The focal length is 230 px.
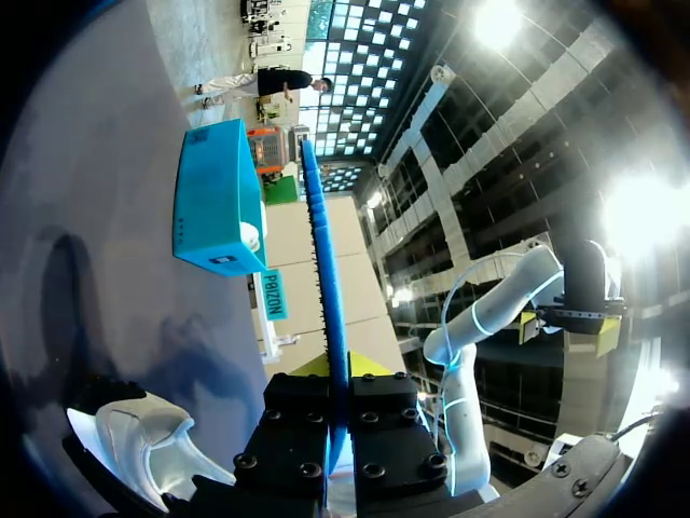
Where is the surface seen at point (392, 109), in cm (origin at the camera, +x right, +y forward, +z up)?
(150.4, 561.3, 465.8)

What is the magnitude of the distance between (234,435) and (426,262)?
6.13 meters

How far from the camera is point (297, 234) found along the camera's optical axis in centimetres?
267.0

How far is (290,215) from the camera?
2.76 metres

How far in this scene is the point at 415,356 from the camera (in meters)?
6.50

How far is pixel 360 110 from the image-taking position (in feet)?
18.23

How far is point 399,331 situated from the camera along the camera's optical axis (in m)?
6.96

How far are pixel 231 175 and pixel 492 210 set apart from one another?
188.84 inches

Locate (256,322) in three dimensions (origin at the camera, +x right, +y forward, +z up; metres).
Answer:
(-0.742, 1.805, -0.494)

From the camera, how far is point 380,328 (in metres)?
2.35

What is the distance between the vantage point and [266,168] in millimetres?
3381

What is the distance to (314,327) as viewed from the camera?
227.4 cm

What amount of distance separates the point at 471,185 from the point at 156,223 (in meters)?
5.12

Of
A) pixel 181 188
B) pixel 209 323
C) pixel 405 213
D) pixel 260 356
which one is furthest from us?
pixel 405 213

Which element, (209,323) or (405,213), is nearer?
(209,323)

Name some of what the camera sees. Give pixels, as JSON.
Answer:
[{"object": "insole", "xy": [321, 248]}, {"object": "shoe", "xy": [141, 442]}]

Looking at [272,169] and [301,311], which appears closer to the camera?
[301,311]

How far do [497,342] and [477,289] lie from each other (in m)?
1.30
